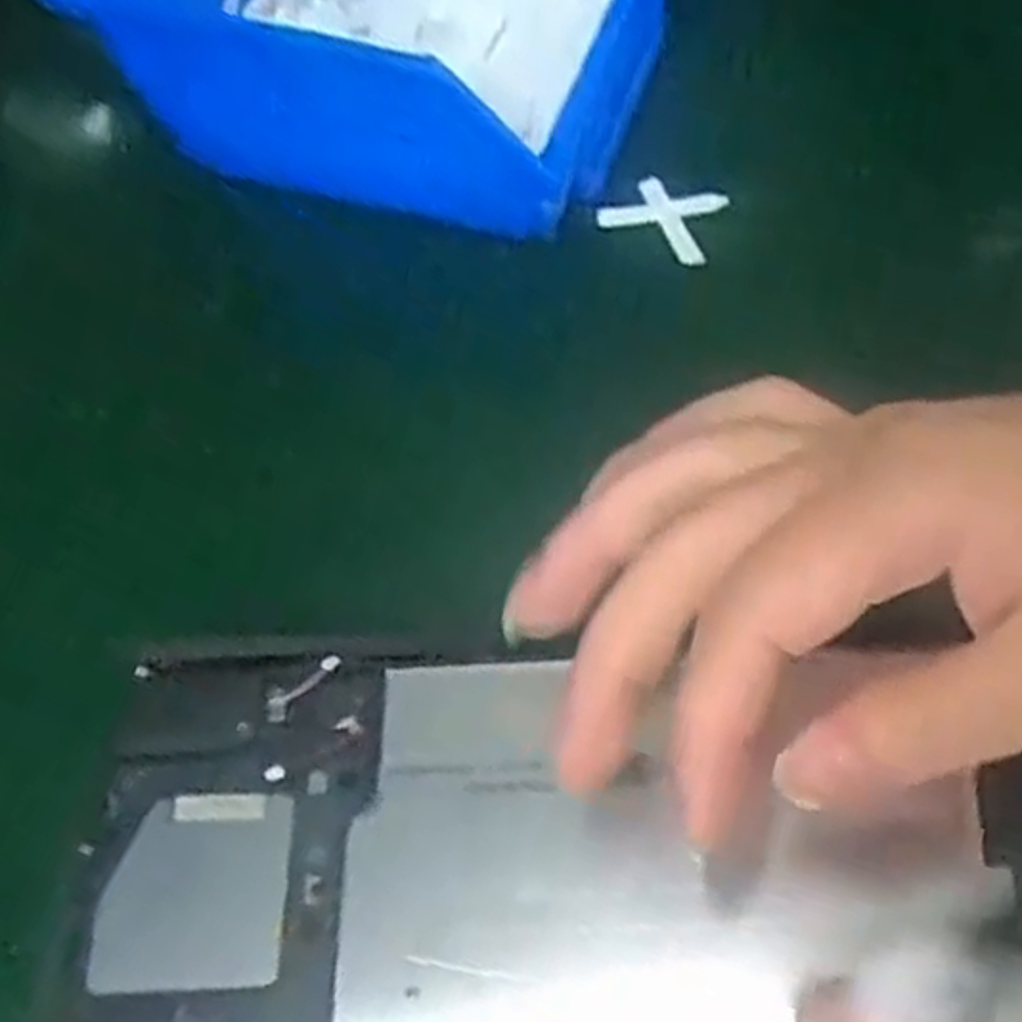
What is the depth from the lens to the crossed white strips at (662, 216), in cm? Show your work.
Opposite edges: (595, 211), (706, 257)
Physical size across the view ≈ 3.5 cm
Size in pixels = √((706 − 595)² + (257 − 211)²) = 120 px
Focal length ≈ 1290 px
Distance from the camera = focal length × physical size ÷ size in pixels = 1290 × 3.5 ÷ 120 = 37.6 cm
